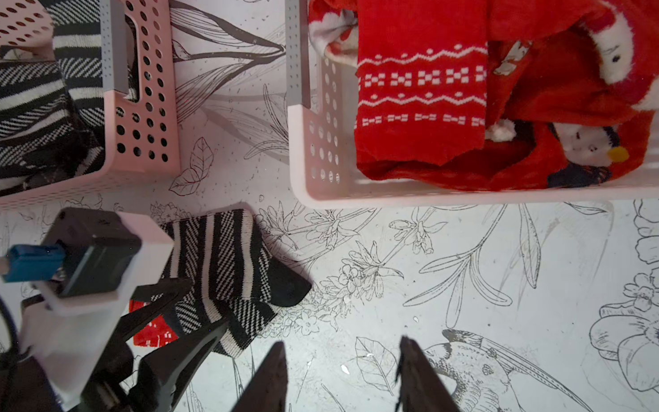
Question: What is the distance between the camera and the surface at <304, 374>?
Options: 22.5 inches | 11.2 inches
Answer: 11.2 inches

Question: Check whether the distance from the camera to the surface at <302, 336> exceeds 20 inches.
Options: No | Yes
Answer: No

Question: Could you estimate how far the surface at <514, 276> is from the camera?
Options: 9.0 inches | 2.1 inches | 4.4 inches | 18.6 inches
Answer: 9.0 inches

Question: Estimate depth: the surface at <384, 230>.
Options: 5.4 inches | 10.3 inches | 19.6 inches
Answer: 10.3 inches

